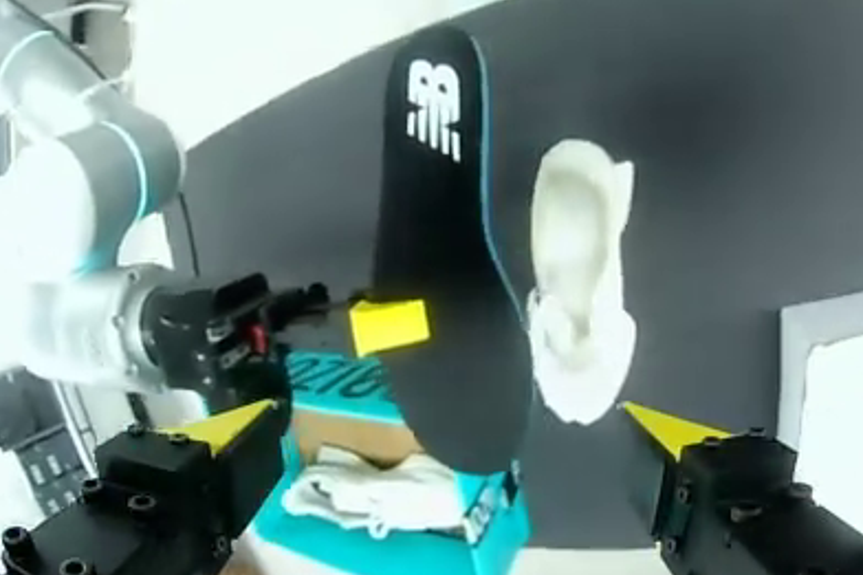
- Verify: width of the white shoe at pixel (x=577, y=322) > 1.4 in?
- Yep
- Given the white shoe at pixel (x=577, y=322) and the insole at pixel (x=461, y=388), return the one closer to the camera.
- The insole
